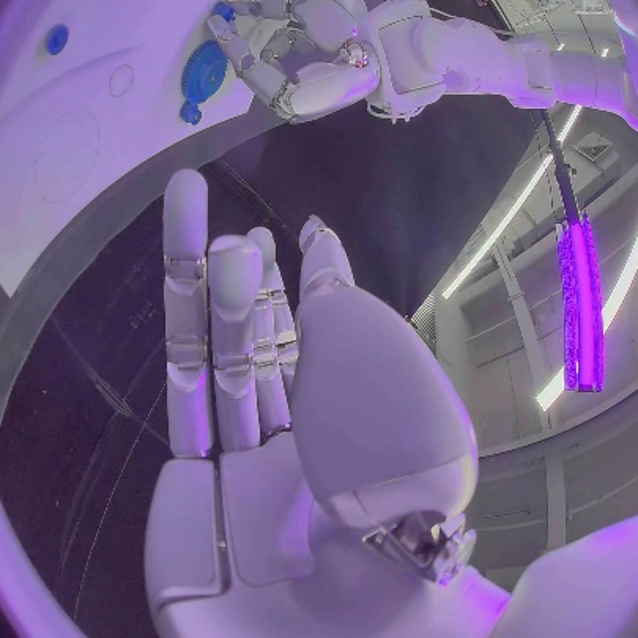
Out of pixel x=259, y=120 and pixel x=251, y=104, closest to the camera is pixel x=251, y=104.
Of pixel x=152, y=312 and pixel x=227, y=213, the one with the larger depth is pixel x=227, y=213.
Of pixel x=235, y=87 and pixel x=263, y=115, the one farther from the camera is pixel x=263, y=115.
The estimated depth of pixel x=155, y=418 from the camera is 56.5 centimeters.
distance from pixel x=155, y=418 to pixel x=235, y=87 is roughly 75.9 centimeters
